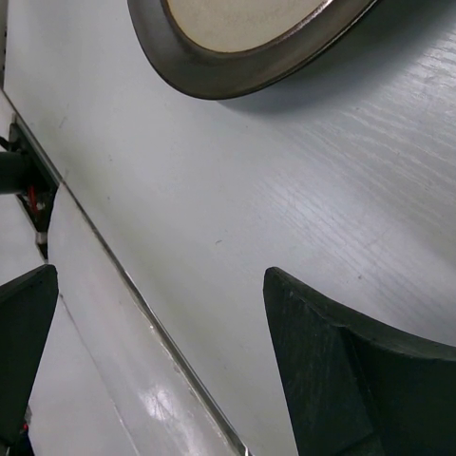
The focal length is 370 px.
I need to move sideways to line up with the plate at <217, 49>, and the move is 3.0 cm right.
